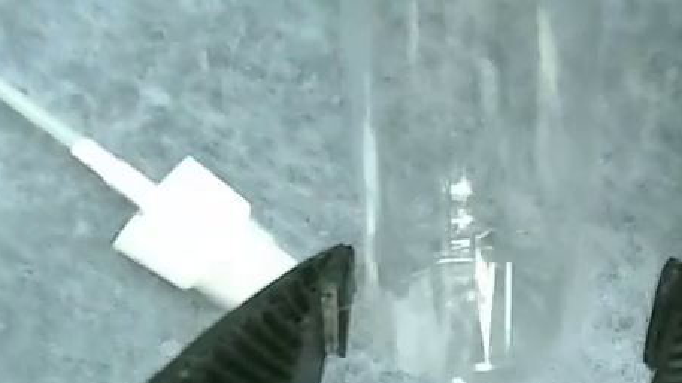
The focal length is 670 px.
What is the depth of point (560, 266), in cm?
15.2
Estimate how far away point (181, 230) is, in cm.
12.7
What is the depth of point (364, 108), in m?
0.137
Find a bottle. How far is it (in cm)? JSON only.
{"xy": [472, 15], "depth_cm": 13.0}
